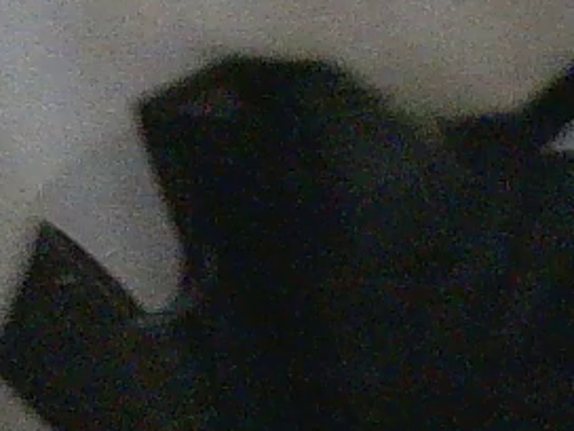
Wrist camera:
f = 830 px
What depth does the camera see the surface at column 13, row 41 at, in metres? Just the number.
0.08
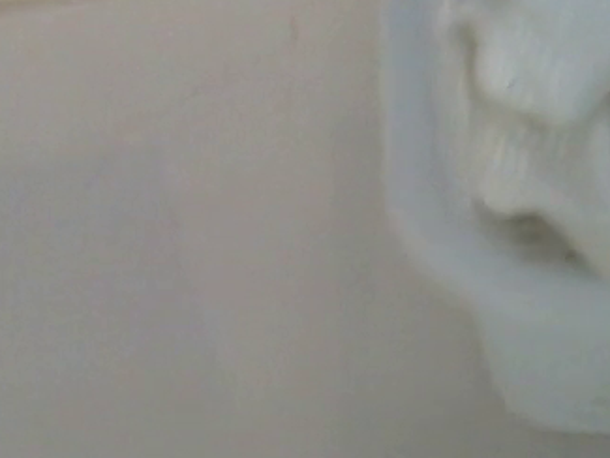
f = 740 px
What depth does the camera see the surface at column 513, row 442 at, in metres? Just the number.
0.23
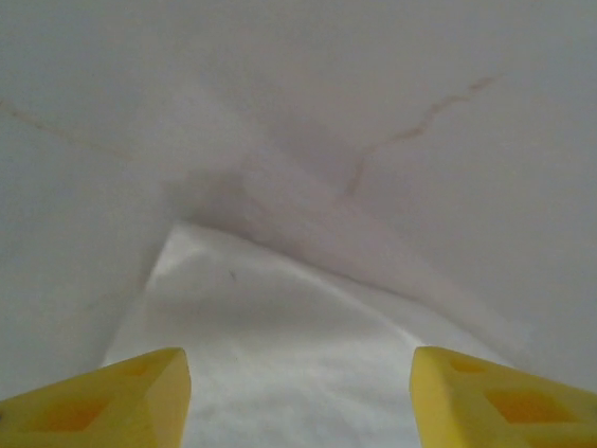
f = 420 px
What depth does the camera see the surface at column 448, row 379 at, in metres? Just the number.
0.08
